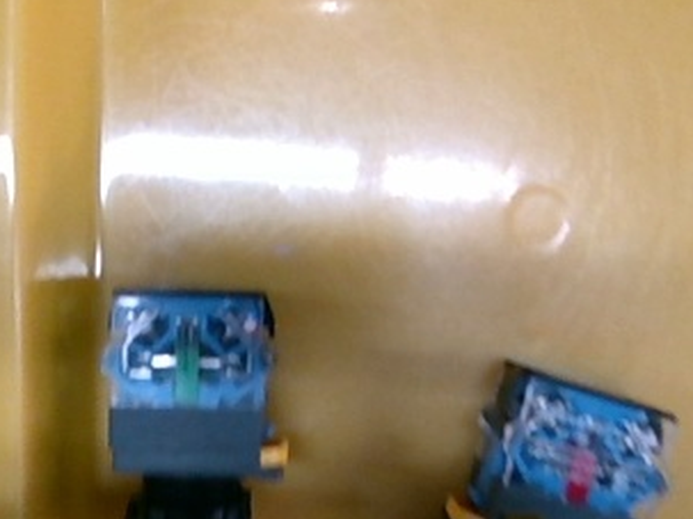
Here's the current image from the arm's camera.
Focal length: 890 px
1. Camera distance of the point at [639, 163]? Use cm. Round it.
22 centimeters
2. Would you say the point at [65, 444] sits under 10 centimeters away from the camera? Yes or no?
no
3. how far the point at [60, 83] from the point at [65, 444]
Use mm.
83 millimeters
